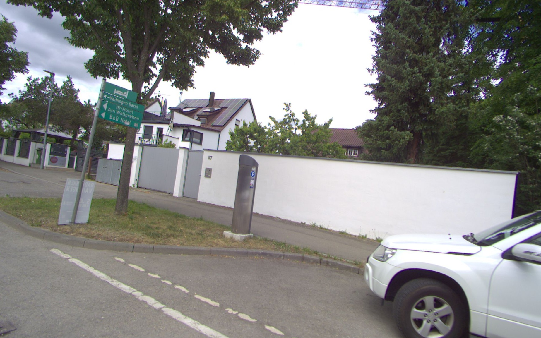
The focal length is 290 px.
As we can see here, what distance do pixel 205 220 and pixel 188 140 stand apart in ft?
75.1

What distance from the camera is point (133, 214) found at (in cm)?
722

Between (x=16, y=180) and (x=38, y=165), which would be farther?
(x=38, y=165)

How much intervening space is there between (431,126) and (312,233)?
4.84 meters

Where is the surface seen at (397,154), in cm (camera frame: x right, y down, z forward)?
(408, -44, 932)

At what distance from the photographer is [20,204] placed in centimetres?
693

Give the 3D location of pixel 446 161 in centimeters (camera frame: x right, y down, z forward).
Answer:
(961, -39, 1576)

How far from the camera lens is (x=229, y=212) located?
33.8 ft

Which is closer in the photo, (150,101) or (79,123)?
(150,101)

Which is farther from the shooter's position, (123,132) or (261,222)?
(261,222)

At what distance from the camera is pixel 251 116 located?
38613 mm

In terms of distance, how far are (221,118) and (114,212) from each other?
1132 inches

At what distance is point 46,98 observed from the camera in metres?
20.1

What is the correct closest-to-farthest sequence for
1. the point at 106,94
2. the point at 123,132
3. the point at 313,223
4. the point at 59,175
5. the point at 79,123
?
the point at 106,94 → the point at 123,132 → the point at 313,223 → the point at 59,175 → the point at 79,123

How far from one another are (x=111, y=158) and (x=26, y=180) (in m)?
3.94

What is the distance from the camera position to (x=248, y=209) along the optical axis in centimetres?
650

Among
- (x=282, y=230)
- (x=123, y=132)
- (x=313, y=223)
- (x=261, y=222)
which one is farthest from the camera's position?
(x=313, y=223)

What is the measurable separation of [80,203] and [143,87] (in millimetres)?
3030

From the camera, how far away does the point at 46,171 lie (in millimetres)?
17724

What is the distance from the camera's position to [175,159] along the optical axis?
13864mm

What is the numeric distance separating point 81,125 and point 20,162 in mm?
6041

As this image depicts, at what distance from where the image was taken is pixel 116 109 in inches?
234

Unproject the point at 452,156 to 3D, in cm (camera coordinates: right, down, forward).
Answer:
(1011, -65, 1611)
